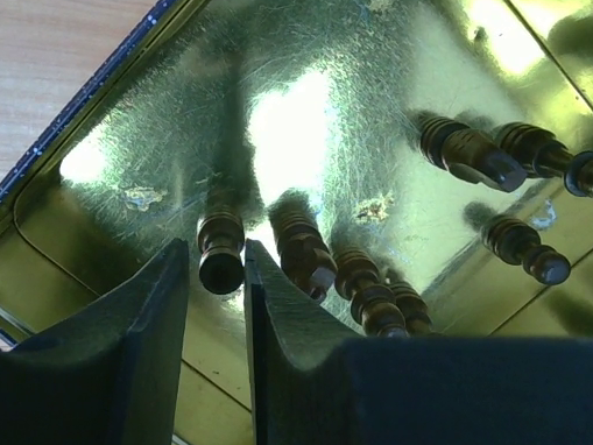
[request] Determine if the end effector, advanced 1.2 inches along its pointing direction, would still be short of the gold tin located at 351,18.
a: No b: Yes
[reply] b
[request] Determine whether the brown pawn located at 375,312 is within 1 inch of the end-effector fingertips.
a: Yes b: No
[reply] b
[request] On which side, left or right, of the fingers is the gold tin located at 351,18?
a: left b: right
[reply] b
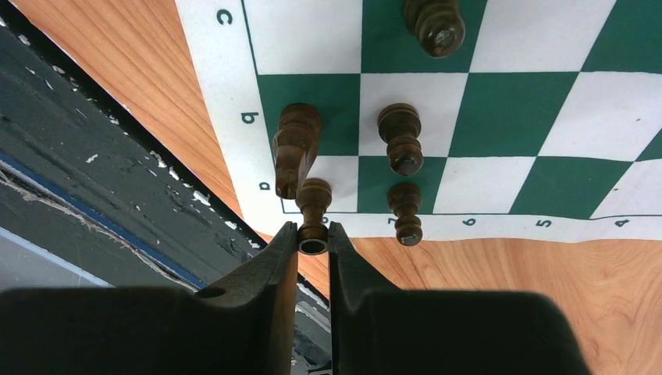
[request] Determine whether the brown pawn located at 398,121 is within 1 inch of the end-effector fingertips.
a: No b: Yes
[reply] a
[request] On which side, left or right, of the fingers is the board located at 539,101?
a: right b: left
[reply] a
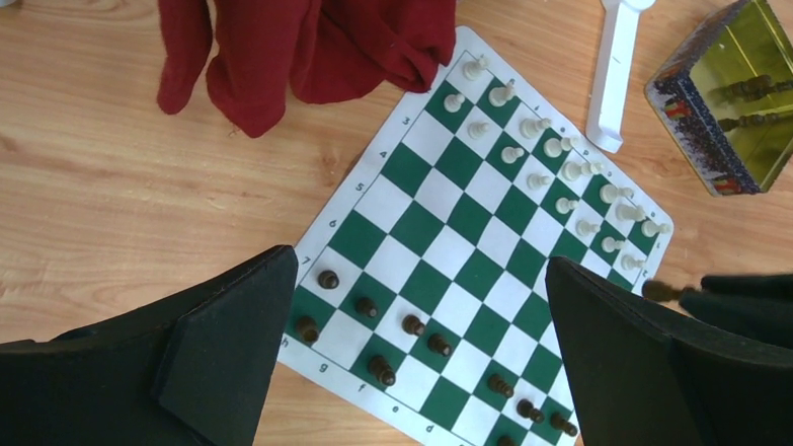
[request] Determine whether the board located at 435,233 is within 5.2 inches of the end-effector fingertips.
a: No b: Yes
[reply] a
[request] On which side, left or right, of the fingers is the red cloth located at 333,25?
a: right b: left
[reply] b
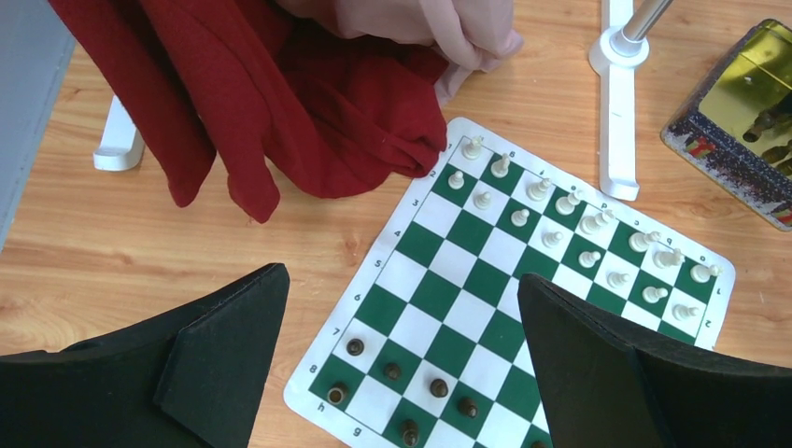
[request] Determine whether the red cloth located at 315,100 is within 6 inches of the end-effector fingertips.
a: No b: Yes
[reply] a
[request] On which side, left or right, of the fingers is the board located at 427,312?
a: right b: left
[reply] a
